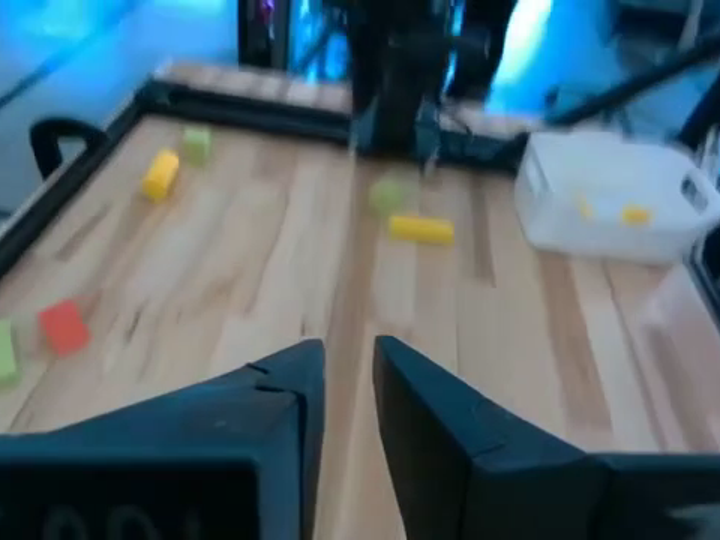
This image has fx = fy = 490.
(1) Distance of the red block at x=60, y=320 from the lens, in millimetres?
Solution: 428 mm
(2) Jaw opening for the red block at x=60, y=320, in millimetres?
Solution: 31 mm
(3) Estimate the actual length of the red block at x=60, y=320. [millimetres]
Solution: 46 mm
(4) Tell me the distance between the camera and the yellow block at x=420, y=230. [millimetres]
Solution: 558 mm
